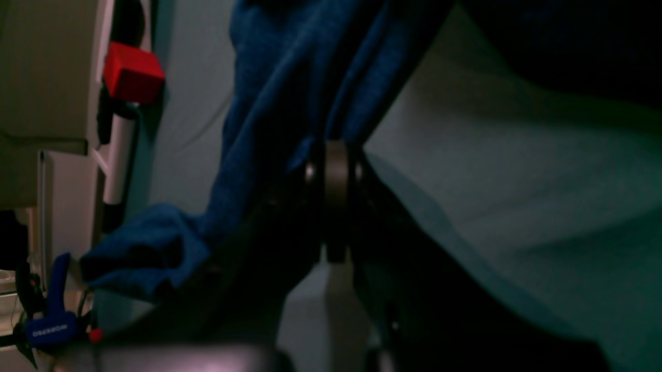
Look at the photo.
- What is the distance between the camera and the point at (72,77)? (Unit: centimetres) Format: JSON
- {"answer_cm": 34.4}
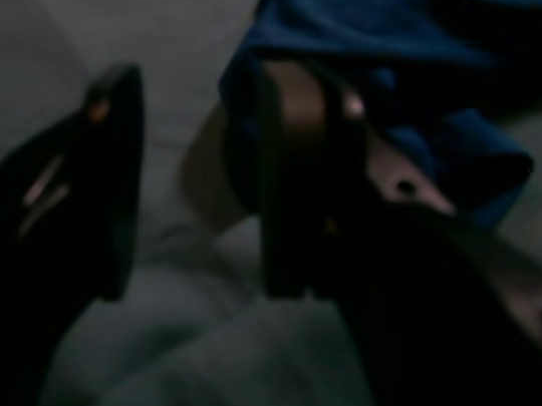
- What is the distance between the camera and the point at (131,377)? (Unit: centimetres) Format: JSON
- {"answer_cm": 21.0}
